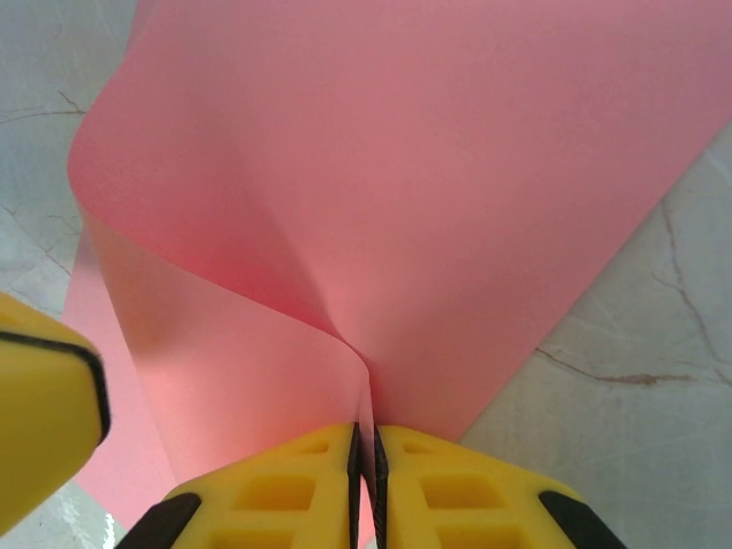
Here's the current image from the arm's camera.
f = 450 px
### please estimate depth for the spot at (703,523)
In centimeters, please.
7.2

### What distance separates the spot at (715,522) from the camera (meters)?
0.071

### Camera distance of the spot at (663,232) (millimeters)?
65

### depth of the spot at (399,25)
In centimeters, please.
7.2

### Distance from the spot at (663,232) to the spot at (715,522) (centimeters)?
4.8

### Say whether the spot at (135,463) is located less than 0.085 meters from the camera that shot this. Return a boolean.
false

